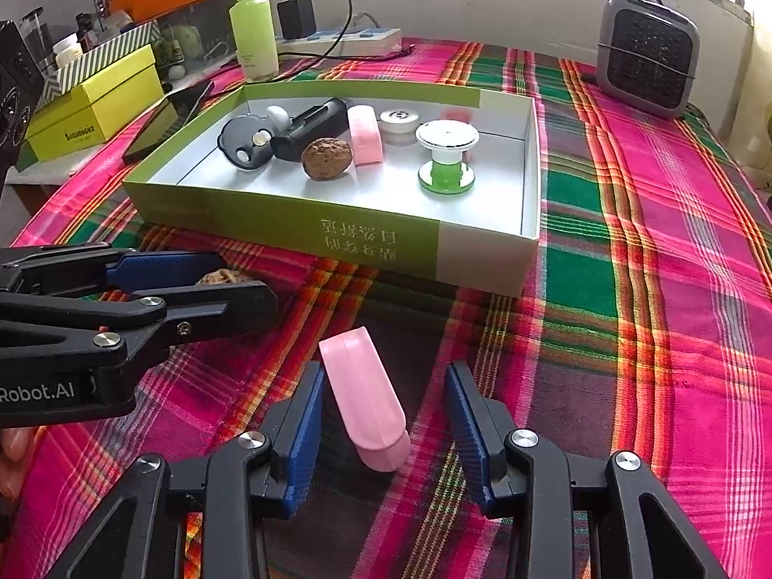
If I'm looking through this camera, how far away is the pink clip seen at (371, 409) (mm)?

~101 mm

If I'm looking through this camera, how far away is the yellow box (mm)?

~367 mm

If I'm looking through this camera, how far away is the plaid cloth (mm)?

~128 mm

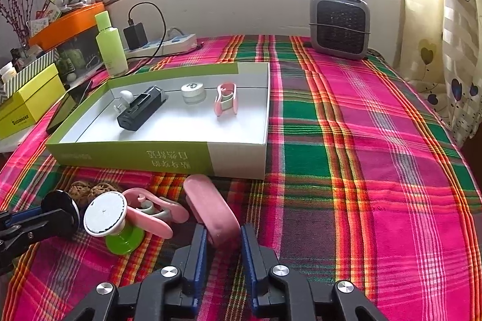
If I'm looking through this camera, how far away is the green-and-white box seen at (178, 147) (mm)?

~146 mm

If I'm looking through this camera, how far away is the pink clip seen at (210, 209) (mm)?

~125 mm

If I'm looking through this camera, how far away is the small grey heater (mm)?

~257 mm

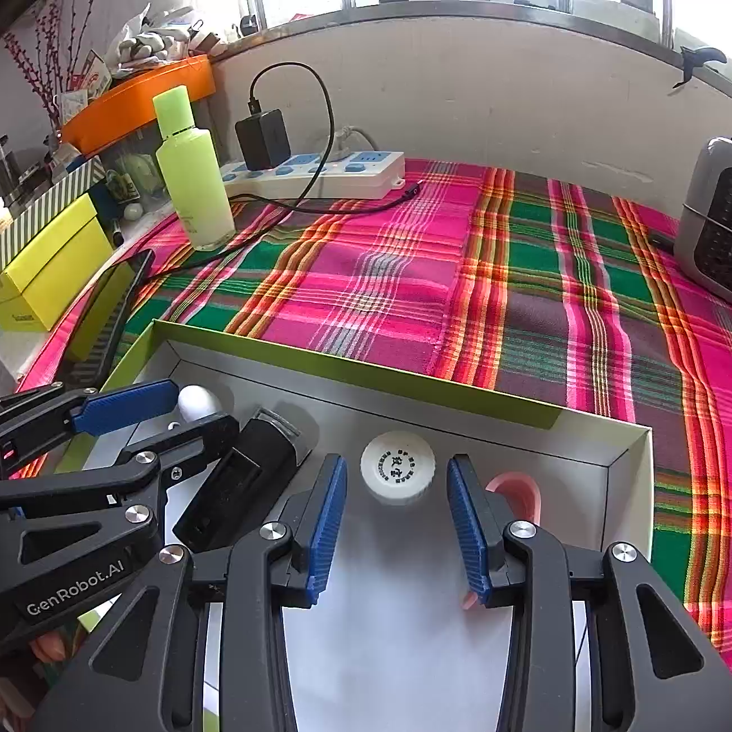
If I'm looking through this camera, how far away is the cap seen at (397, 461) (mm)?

~121 mm

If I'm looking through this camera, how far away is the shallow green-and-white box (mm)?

~96 mm

